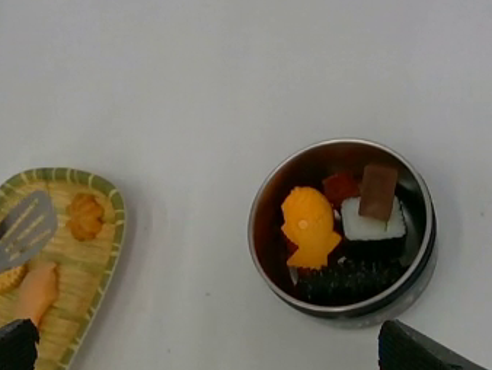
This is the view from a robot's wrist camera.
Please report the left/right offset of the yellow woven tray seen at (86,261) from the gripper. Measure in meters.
left: 0.110m
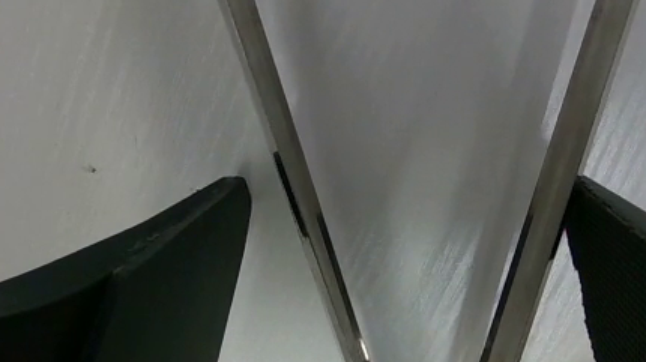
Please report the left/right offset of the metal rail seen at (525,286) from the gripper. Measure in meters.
right: 0.034m
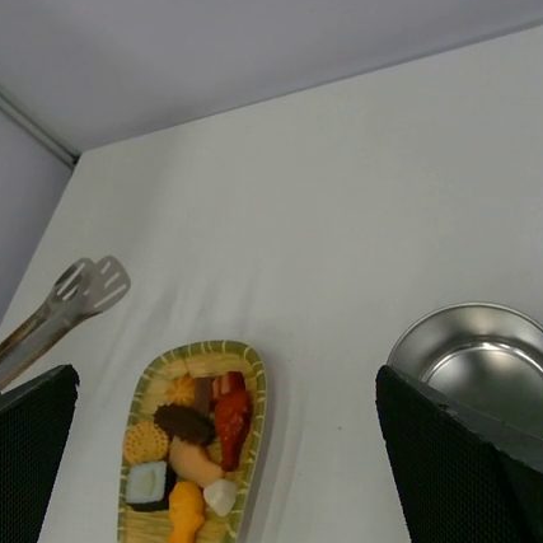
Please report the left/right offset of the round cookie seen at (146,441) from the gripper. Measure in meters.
left: 0.086m
